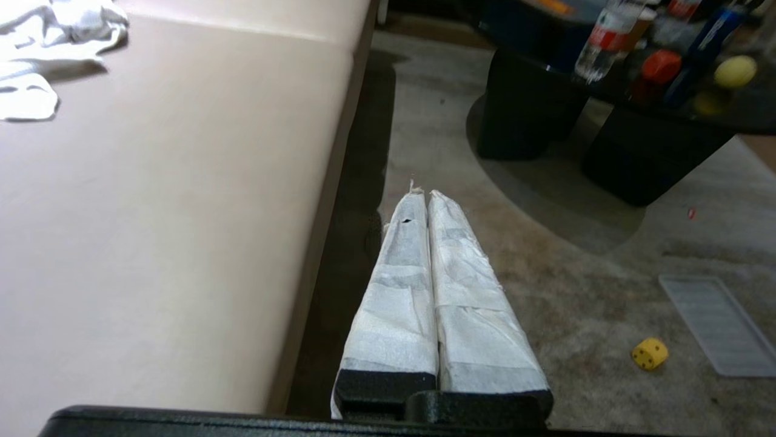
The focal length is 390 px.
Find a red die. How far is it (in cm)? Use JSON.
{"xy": [661, 65], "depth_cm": 81.6}
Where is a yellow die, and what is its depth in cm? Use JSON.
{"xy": [648, 353], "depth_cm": 83.1}
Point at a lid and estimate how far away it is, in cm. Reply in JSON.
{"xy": [712, 321], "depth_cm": 97.1}
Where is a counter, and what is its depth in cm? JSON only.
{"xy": [746, 115], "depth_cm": 79.5}
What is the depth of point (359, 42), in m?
0.853
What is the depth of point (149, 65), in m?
0.583
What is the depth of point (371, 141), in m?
1.292
